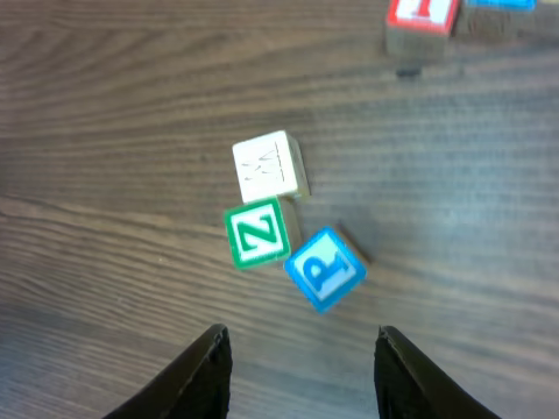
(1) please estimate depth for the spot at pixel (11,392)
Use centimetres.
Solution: 25.9 cm
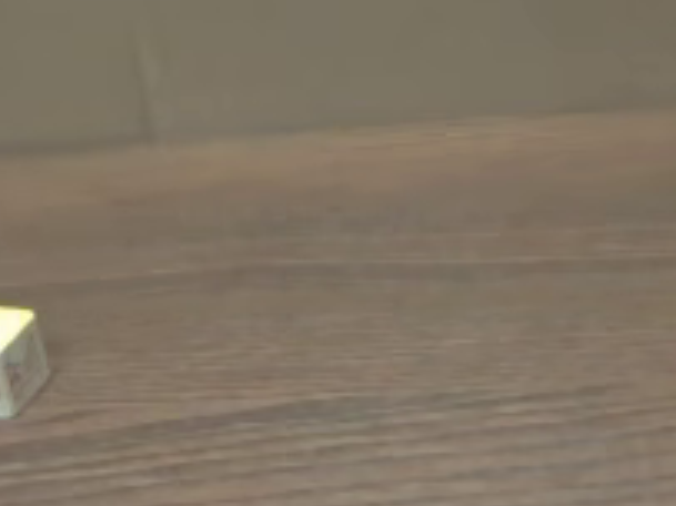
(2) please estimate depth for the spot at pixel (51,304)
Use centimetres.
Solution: 50.1 cm
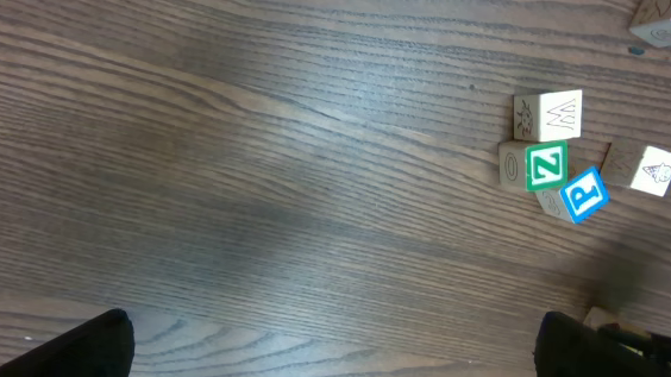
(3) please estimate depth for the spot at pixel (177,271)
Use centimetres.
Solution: 25.5 cm
